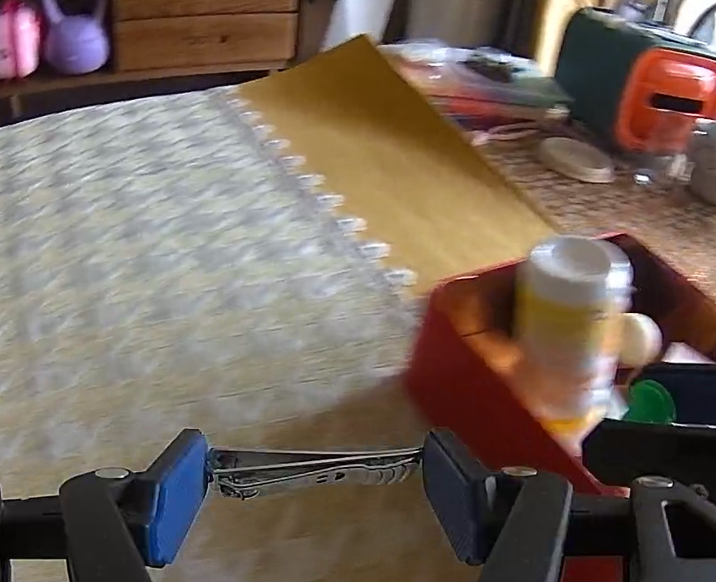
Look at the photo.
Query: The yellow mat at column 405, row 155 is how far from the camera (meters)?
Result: Approximately 0.58 meters.
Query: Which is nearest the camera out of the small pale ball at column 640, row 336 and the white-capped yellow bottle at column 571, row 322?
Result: The white-capped yellow bottle.
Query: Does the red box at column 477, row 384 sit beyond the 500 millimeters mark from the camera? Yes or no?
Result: No.
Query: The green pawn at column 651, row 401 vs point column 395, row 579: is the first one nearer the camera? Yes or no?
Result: Yes.
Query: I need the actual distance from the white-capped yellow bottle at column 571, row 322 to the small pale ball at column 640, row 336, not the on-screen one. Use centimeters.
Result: Approximately 11 centimeters.
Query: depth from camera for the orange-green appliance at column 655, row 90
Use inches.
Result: Approximately 24 inches.
